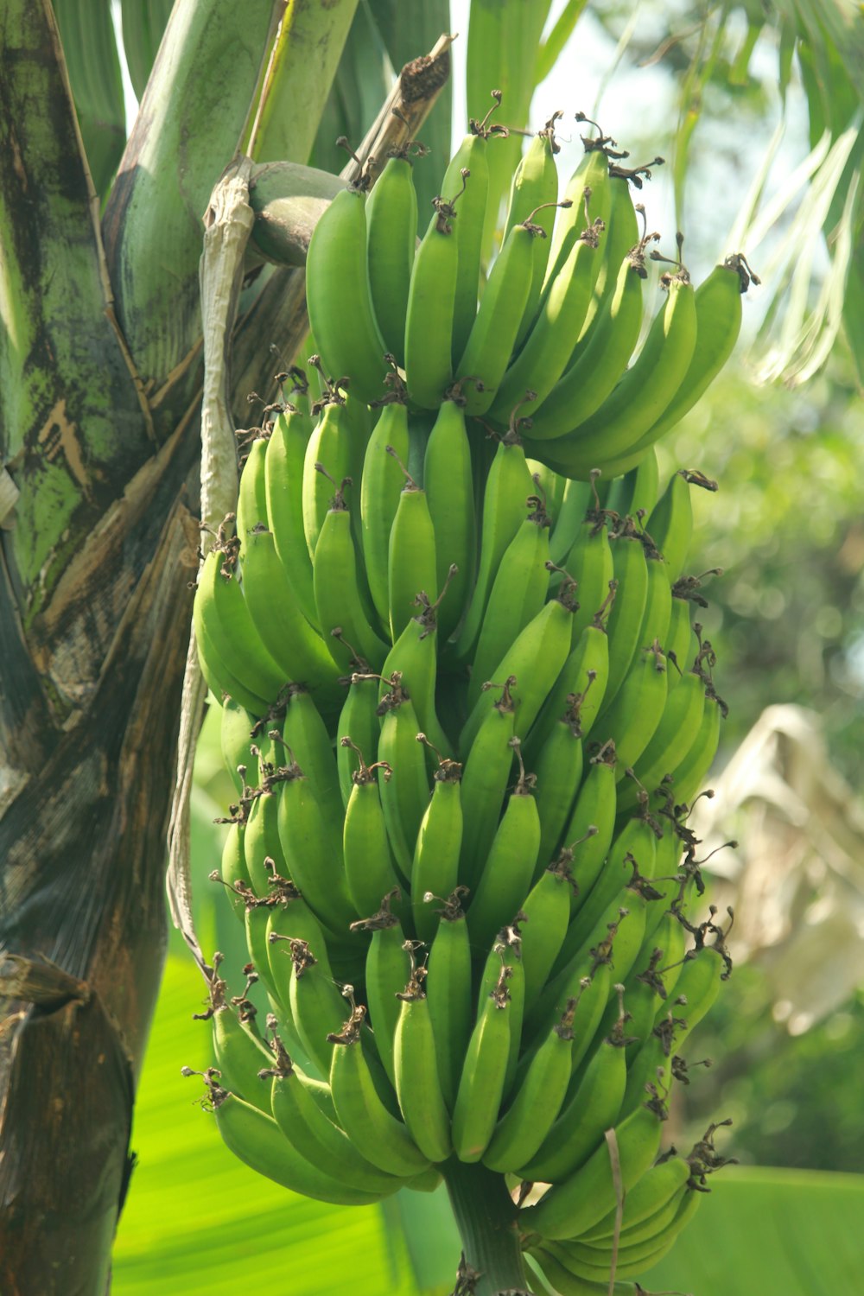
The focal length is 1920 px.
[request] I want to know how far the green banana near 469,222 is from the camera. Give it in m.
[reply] 1.136m
